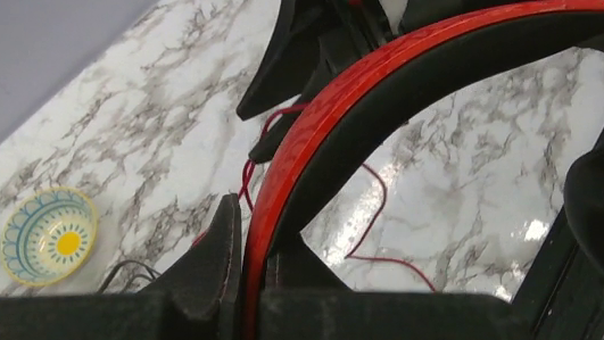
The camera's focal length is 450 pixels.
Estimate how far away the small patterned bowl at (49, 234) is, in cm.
56.9
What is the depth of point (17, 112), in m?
0.679
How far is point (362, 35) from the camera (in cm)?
19.7
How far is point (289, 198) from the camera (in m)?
0.097
